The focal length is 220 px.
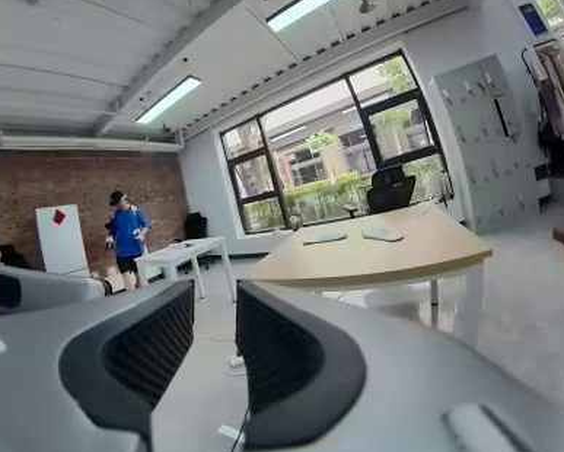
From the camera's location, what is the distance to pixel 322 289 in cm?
86.3

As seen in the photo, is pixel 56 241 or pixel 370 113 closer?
pixel 56 241

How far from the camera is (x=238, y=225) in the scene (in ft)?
13.671

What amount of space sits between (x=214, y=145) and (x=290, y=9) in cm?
297.1

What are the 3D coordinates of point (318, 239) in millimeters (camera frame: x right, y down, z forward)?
(222, 86, 1389)

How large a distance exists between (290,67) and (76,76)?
2955 millimetres

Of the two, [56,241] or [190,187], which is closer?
[56,241]

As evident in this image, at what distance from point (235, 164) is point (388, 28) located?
3386mm

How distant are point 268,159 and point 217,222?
159.1cm

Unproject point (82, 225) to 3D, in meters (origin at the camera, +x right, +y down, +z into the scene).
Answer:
(-2.862, 0.156, 2.379)

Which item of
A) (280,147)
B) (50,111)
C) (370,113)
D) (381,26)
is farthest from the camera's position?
(280,147)

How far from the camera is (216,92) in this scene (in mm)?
2873

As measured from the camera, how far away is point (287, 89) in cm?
304.6

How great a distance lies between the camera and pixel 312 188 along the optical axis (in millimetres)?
3752

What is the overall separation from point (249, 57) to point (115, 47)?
1.657 metres

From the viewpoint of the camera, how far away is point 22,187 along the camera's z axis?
155.4 centimetres

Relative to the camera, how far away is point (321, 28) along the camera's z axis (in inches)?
80.52

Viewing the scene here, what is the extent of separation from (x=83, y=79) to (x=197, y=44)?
4.612ft

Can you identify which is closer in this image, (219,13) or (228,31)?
(219,13)

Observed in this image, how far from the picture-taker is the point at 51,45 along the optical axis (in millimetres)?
749

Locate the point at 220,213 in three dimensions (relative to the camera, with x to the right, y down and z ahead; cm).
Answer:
(-117.1, -21.7, 413.2)

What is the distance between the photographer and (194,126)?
375.7cm

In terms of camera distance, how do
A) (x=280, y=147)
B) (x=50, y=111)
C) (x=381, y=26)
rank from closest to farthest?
(x=50, y=111) → (x=381, y=26) → (x=280, y=147)
